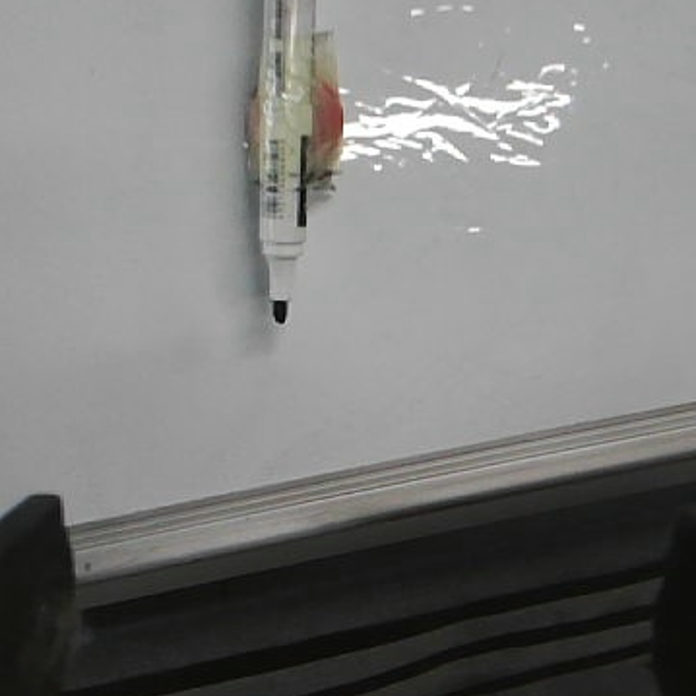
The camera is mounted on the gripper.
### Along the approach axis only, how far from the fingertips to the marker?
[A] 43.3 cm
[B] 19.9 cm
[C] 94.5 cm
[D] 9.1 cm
[B] 19.9 cm

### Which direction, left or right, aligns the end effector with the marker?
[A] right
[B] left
[B] left

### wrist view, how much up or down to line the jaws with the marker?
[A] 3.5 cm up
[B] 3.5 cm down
[A] 3.5 cm up

